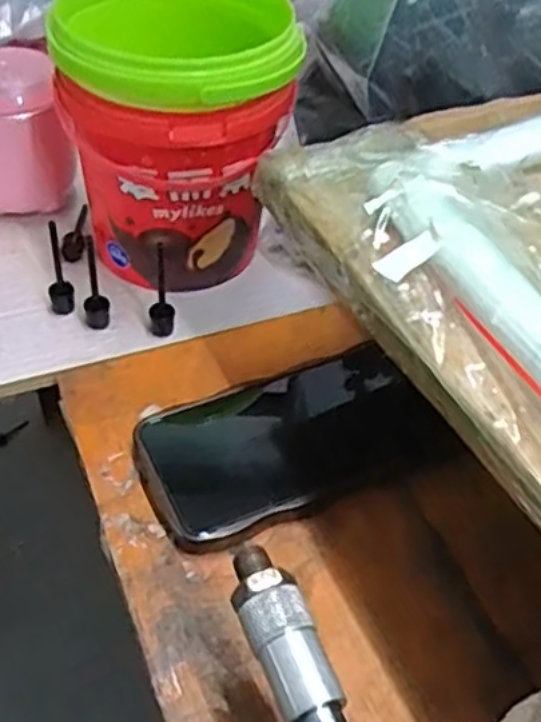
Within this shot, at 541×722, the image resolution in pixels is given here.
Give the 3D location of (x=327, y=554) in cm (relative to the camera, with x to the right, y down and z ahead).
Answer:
(2.6, 9.0, 36.5)

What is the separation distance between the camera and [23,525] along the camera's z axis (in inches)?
45.64

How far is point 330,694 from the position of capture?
0.252 m

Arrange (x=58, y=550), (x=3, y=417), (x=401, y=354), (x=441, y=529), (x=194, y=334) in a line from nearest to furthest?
(x=401, y=354) < (x=441, y=529) < (x=194, y=334) < (x=58, y=550) < (x=3, y=417)

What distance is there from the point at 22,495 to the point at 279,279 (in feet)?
2.722

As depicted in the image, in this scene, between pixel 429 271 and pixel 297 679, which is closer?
pixel 297 679

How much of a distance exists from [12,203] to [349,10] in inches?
10.04

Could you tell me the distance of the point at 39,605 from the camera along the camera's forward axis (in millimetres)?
1086

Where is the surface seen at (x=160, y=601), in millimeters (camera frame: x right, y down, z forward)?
(-48, 106, 343)

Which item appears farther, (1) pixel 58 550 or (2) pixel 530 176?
(1) pixel 58 550

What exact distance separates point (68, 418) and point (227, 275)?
144 mm

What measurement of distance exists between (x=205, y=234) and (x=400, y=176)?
170mm

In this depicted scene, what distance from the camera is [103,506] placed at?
374mm

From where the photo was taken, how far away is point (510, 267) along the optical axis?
0.280 metres

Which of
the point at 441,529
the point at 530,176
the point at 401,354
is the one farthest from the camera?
the point at 441,529

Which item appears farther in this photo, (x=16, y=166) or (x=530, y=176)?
(x=16, y=166)

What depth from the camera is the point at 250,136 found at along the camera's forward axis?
416 millimetres

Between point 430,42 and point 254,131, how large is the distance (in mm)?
100

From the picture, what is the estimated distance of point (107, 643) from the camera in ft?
3.450

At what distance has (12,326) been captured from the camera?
456 millimetres

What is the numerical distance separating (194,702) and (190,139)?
0.264 m

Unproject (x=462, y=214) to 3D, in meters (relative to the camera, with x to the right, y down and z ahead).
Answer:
(0.073, -0.056, 0.302)

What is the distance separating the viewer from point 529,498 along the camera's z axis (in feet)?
0.788
